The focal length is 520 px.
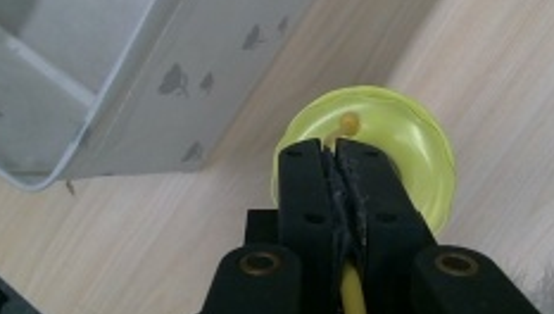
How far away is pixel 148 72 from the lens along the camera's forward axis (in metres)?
0.25

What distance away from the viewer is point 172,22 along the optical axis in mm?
241

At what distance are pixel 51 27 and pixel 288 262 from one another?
442 millimetres

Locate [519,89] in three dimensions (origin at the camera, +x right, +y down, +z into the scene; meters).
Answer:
(0.172, -0.048, 0.363)

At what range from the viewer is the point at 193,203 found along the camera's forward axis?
1.400ft

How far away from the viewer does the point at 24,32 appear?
17.95 inches

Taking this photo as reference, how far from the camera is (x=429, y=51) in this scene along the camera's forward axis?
1.239 ft

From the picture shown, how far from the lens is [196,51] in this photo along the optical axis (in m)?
0.28

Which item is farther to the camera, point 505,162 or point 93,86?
point 93,86

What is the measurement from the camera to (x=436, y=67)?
377 mm

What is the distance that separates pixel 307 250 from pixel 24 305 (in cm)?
129.7

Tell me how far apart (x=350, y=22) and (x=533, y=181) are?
176mm

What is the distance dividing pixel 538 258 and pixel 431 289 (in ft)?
1.12

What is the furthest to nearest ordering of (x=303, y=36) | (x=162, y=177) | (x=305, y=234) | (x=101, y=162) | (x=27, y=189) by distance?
(x=162, y=177) → (x=303, y=36) → (x=101, y=162) → (x=27, y=189) → (x=305, y=234)

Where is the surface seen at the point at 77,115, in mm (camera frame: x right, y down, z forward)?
(-153, -32, 398)

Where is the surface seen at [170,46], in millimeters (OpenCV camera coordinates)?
(-52, -54, 252)

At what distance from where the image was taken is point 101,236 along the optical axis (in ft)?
1.47

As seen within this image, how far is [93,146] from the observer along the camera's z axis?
0.25m

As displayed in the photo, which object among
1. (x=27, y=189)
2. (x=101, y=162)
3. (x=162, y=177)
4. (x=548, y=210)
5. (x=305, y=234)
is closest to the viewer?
(x=305, y=234)

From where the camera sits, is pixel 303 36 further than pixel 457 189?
Yes

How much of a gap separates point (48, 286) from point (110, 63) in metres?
0.21
